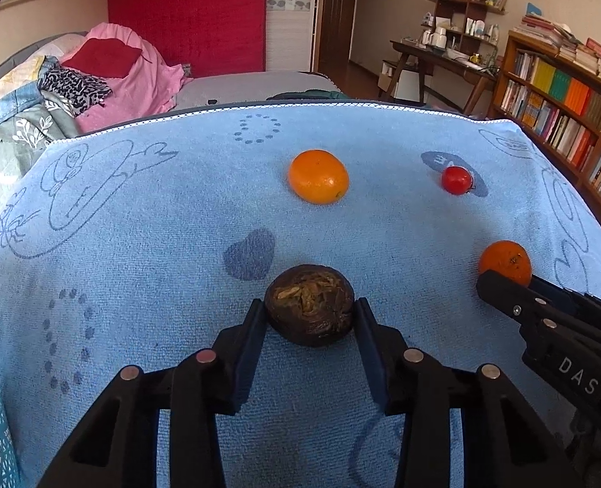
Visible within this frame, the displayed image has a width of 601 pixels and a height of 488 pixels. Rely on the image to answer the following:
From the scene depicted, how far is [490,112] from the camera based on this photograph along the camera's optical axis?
1.246m

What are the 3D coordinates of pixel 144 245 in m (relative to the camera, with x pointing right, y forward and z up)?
(-0.099, 0.147, -0.002)

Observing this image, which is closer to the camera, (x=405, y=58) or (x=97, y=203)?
(x=97, y=203)

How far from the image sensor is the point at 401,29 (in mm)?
2263

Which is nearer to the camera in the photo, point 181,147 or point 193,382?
point 193,382

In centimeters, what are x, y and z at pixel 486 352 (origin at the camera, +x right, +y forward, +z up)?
(10.7, 11.6, -6.4)

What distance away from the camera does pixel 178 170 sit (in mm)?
198

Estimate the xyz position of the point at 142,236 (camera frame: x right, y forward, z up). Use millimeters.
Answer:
(-103, 152, 4)

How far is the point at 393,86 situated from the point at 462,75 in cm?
116.6

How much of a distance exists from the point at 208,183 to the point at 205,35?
9.192 ft

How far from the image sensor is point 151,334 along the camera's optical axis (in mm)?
114

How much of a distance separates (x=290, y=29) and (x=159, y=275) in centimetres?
319.3

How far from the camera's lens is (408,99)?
2287 mm

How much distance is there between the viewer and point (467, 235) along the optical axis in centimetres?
17.2

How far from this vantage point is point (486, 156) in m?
0.255

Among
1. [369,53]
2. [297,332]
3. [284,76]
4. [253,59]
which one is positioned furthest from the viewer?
[369,53]

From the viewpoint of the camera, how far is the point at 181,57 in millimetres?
2007

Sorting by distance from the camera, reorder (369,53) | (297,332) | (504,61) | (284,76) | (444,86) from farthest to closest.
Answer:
(369,53) → (444,86) → (284,76) → (504,61) → (297,332)

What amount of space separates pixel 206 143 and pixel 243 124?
2.15 inches

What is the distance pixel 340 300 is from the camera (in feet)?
0.362

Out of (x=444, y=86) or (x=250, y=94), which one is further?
(x=444, y=86)

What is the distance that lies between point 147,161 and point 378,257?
21.0 cm

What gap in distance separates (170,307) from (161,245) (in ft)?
0.142
